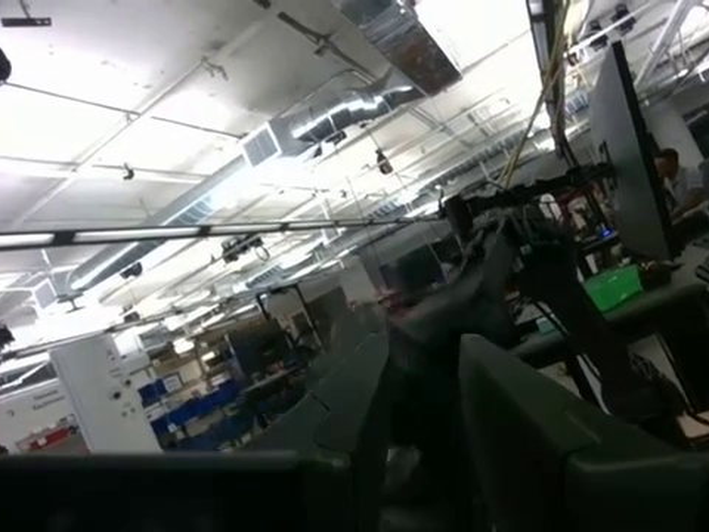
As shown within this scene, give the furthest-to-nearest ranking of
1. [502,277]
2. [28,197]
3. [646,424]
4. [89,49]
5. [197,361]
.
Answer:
[197,361], [28,197], [89,49], [646,424], [502,277]

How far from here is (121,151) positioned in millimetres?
3488

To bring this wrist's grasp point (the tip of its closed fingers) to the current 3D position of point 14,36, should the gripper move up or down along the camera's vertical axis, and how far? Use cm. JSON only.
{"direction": "up", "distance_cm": 108.6}

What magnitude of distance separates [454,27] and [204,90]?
1784 millimetres

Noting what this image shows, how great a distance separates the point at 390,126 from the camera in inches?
180.93

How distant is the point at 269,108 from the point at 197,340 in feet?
7.87

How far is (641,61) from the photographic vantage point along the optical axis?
429.4cm

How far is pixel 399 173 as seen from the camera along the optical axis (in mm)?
5153

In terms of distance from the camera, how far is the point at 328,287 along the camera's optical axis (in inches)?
197.57

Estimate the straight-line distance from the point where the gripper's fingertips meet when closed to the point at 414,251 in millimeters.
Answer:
4855

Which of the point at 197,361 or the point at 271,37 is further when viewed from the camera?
the point at 197,361

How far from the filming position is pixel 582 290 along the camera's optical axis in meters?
0.54

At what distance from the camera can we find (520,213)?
485mm

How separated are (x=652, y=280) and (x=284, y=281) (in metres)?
4.32

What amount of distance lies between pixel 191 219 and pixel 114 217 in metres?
0.74

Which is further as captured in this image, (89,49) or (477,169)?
(477,169)

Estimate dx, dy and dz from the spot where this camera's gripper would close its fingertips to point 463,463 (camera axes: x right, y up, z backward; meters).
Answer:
(0.046, -0.093, -0.161)

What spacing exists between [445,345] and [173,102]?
3.36 meters

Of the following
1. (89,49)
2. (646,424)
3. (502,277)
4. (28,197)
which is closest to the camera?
(502,277)

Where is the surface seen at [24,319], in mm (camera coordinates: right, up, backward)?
(-3115, -511, -4668)

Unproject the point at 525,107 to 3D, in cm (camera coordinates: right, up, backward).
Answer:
(175.3, 162.8, -480.9)

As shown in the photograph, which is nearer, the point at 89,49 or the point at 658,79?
the point at 89,49

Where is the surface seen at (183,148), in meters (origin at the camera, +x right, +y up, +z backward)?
(-1.302, 0.901, -3.749)

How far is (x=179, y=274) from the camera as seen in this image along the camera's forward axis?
4964 mm

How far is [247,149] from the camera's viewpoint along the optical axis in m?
3.73

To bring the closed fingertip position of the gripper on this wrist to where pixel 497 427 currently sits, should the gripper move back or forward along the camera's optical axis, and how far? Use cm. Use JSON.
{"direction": "back", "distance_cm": 2.8}

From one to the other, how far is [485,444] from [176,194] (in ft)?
15.07
